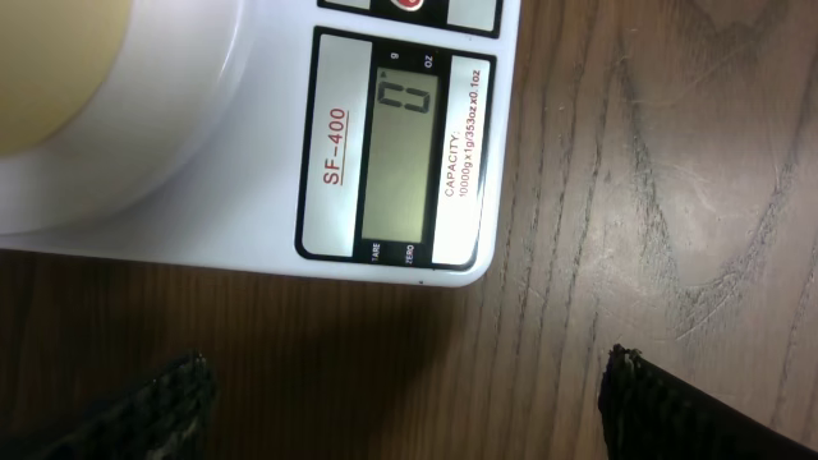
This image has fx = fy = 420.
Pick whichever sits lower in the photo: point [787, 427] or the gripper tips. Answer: In the photo, point [787, 427] appears lower than the gripper tips.
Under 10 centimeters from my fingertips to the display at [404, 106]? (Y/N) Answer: Y
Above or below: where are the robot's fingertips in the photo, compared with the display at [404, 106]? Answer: The robot's fingertips appear below the display at [404, 106] in the photo.
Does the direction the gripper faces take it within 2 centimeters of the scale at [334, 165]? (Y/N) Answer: N
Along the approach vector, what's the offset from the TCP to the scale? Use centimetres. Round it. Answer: Looking down the gripper's axis, the fingertips are behind the scale by 5 centimeters.
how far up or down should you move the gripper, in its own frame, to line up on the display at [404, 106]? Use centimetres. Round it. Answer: In the tool frame, the vertical correction needed to align with the display at [404, 106] is 5 centimeters up.
